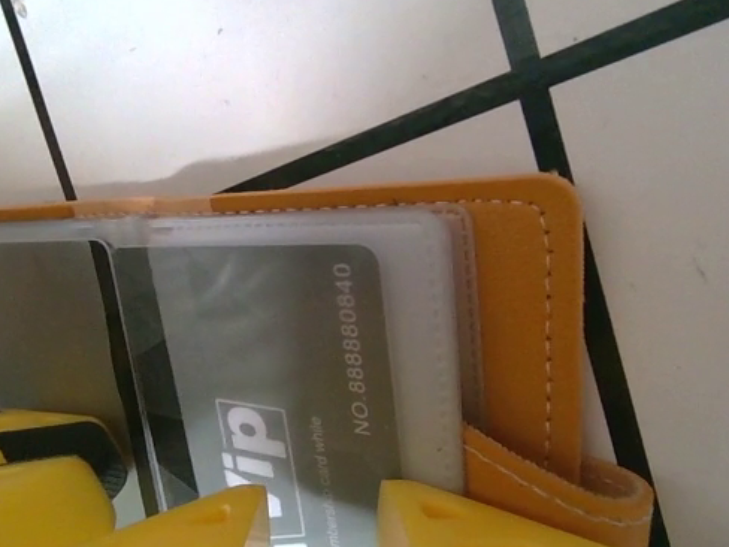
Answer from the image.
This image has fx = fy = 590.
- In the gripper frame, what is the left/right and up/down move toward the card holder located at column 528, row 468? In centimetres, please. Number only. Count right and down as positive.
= +2.7, -1.7
